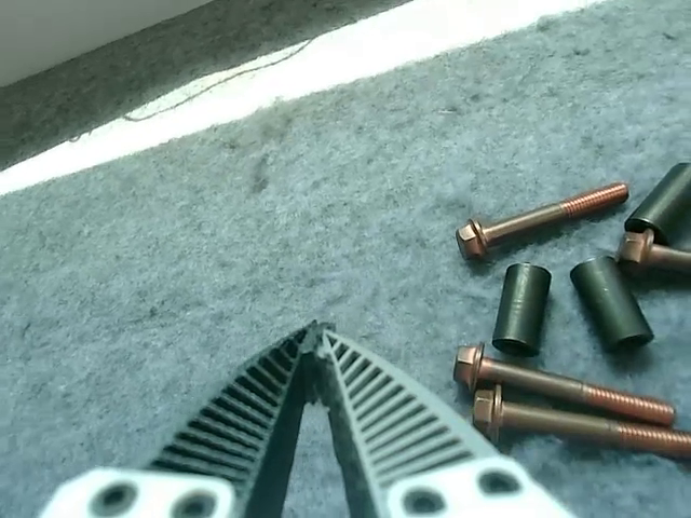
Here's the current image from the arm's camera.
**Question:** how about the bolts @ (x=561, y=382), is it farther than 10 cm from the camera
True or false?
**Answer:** true

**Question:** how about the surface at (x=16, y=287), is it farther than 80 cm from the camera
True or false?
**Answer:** false

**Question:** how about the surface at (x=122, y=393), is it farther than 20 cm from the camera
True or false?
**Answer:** true

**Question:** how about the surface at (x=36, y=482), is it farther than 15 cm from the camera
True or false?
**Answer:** true

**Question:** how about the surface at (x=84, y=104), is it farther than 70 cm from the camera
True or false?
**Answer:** false

